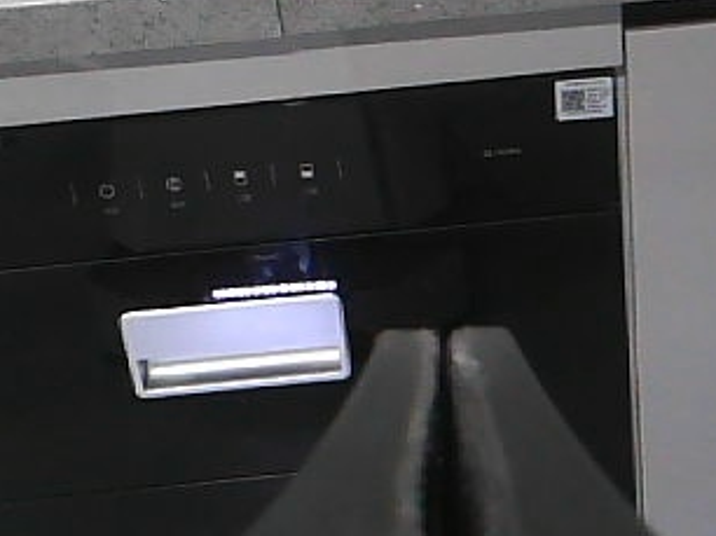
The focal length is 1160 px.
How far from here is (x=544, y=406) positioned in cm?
10.0

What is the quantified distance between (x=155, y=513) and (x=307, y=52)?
416mm

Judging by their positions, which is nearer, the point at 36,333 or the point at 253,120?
the point at 253,120

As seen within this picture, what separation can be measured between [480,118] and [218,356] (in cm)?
27.5

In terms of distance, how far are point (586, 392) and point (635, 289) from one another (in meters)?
0.10

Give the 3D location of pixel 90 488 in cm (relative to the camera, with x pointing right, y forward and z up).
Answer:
(-20.9, 97.4, -17.0)

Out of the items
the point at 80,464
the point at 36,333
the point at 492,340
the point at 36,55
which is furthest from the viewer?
the point at 80,464

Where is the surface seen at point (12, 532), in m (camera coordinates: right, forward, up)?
(-0.273, 0.998, -0.208)

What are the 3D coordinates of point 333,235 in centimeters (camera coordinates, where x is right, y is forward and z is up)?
(-1.8, 85.0, 2.4)

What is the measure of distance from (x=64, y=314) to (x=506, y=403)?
82.4 centimetres

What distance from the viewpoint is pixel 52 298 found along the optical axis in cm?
88.7

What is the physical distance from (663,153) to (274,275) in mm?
294

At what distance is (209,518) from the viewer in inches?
38.77

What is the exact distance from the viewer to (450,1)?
0.74 m

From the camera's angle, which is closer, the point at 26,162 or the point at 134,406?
the point at 26,162

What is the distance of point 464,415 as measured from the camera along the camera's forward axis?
101mm

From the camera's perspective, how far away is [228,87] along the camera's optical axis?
31.21 inches

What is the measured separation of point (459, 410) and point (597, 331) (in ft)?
2.62

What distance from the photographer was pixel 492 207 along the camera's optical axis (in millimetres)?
833

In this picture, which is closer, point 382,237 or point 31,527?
point 382,237

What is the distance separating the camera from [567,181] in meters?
0.82

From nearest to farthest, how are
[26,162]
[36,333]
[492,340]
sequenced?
[492,340] → [26,162] → [36,333]

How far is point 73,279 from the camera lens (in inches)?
34.56
